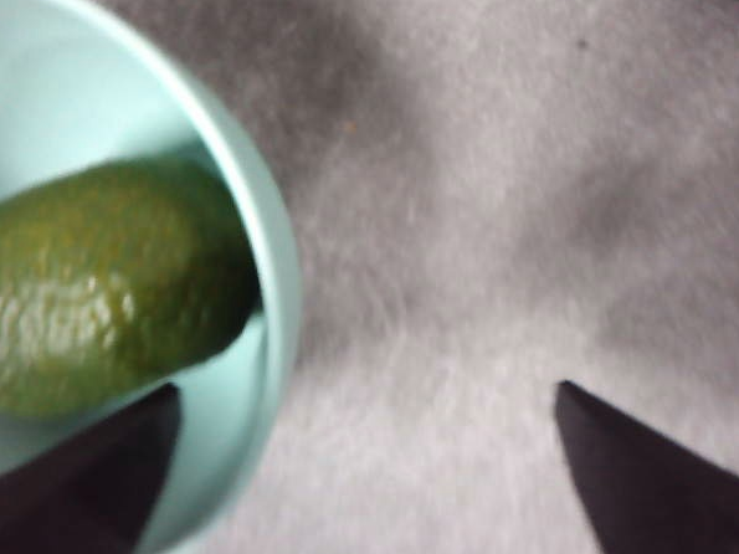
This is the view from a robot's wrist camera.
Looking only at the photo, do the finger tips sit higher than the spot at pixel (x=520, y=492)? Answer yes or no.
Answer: Yes
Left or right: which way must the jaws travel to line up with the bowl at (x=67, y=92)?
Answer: Left
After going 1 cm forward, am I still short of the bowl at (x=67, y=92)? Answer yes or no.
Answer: Yes
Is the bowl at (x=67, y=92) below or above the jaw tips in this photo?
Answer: Above
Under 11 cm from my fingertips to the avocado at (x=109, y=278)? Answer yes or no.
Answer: Yes
